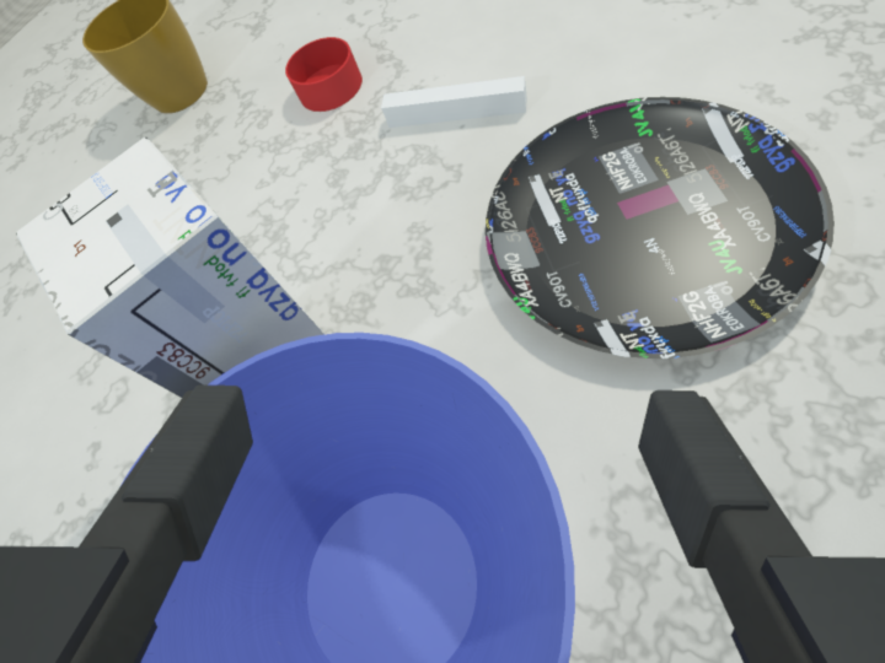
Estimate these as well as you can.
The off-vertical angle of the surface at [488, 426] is 23°.
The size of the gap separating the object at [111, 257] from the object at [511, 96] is 14cm.
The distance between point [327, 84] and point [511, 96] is 13cm.
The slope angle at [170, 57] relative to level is 84°.
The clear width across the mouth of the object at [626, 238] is 16cm.
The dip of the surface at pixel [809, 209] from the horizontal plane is 30°.
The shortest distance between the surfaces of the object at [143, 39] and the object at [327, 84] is 8cm.
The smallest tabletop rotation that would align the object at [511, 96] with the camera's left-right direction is 6°.
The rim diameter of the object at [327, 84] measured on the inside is 5cm.
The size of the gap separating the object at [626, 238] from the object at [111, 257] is 8cm.
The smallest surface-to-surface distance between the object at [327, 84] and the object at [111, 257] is 16cm.
